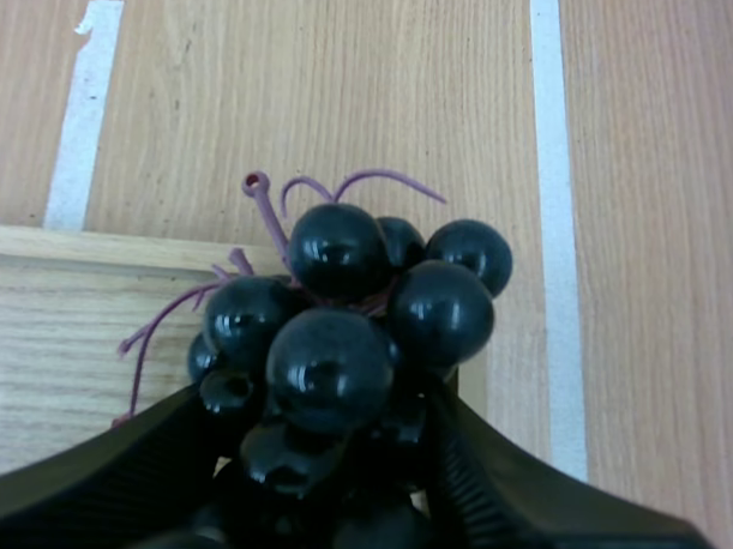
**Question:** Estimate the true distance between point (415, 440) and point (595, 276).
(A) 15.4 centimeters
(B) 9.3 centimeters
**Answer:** (B) 9.3 centimeters

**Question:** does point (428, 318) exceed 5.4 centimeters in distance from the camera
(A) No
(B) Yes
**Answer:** (B) Yes

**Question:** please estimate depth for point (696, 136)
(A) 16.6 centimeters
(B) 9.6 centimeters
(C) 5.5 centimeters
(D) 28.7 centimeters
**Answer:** (A) 16.6 centimeters

